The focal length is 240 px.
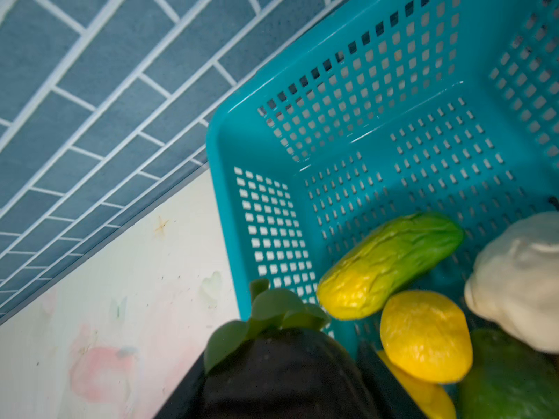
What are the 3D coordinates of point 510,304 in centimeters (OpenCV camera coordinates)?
(13.5, 5.2, 13.3)

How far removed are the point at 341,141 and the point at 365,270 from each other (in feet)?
0.441

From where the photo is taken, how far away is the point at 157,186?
0.393 metres

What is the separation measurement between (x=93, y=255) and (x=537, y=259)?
24.09 inches

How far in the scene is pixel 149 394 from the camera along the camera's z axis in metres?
0.320

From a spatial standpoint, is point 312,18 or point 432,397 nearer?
point 432,397

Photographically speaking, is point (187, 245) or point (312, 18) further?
point (187, 245)

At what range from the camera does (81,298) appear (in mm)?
435

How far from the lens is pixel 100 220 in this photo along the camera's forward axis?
42.0cm

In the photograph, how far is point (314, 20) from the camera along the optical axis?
0.838ft

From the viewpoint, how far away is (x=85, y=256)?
479 mm

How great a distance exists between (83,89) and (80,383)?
0.434 metres

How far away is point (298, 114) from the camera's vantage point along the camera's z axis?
22.2 cm

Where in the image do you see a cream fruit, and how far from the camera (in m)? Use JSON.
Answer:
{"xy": [543, 279], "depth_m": 0.127}

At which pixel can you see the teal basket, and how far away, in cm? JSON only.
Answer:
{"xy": [379, 127], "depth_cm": 24.6}

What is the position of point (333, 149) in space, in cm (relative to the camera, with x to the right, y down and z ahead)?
(6.0, -6.1, 26.1)

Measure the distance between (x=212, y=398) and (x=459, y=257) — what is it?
0.216m

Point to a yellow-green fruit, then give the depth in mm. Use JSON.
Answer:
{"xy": [390, 261], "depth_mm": 177}

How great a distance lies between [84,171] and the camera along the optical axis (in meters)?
0.318

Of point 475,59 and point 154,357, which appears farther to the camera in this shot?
point 154,357
